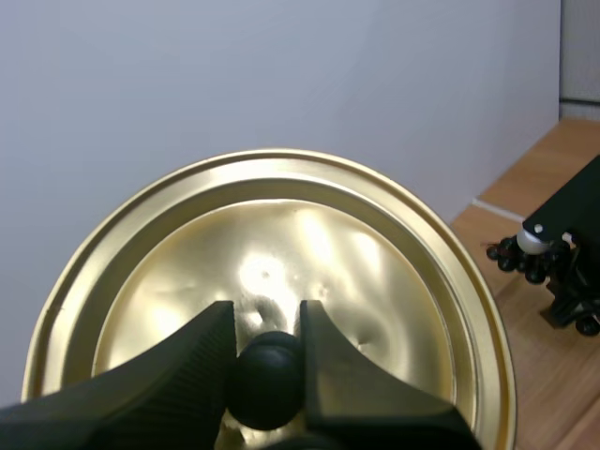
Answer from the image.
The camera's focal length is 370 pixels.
Identify whichever of the surface at <467, 159> and the surface at <66, 381> lies farther from the camera. surface at <467, 159>
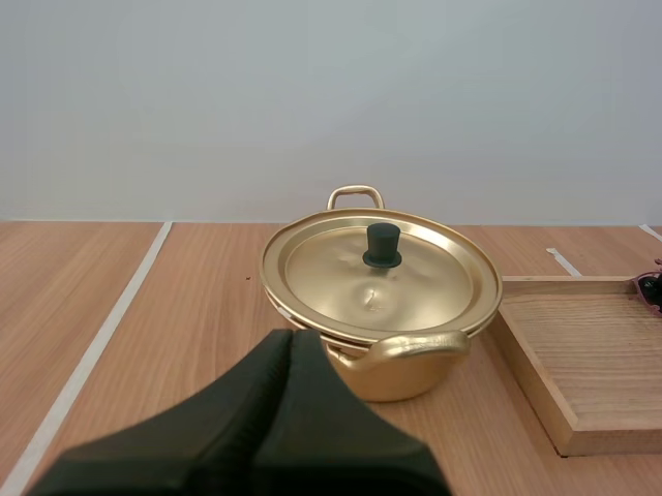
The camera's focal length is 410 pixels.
Identify whichever of the surface at <640, 166> and the surface at <24, 28> lies farther from the camera. surface at <640, 166>
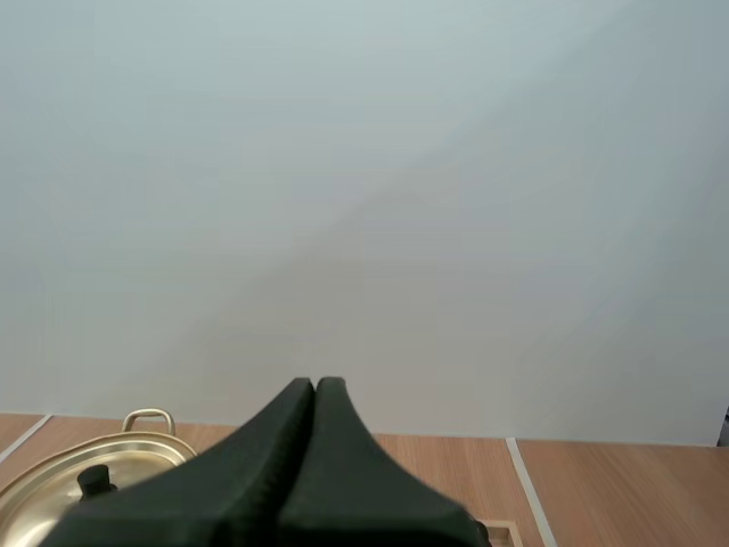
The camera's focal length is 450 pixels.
Identify whichever of the surface at <410, 148> and the surface at <257, 344> lies farther from the camera. surface at <257, 344>
